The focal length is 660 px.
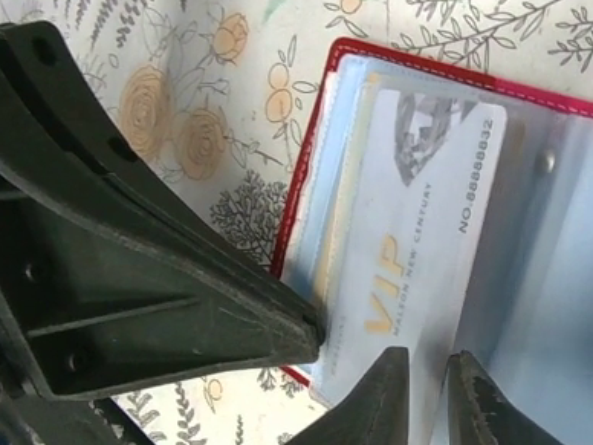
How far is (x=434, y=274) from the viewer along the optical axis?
6.09 inches

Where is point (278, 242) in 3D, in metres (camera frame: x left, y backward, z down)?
(0.005, -0.223, 0.007)

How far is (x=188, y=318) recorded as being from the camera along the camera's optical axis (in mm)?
197

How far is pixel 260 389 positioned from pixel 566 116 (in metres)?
0.14

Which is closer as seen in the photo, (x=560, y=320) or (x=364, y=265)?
(x=560, y=320)

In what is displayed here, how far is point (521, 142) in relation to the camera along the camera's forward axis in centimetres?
14.7

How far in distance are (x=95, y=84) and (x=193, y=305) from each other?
0.16 metres

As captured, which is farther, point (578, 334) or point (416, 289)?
point (416, 289)

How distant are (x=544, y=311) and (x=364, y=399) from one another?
0.06 metres

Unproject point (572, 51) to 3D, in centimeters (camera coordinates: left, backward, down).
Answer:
(-6.7, -15.6, -4.2)

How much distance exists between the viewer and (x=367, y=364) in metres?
0.18

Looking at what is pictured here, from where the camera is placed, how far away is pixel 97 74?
31.9 centimetres

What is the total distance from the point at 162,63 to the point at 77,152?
0.305 feet

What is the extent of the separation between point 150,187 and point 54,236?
29mm

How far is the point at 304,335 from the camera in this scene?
18.8cm

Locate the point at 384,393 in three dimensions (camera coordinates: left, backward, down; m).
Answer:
(-0.015, -0.109, 0.029)

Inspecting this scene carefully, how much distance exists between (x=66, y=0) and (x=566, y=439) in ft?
1.00

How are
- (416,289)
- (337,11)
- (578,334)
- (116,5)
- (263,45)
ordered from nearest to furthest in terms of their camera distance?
1. (578,334)
2. (416,289)
3. (337,11)
4. (263,45)
5. (116,5)

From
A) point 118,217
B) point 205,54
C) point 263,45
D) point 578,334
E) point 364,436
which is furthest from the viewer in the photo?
point 205,54

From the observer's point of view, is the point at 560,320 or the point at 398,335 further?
the point at 398,335

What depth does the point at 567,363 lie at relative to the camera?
13.8 centimetres

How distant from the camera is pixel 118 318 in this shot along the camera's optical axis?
8.02 inches

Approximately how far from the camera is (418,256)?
0.16 metres
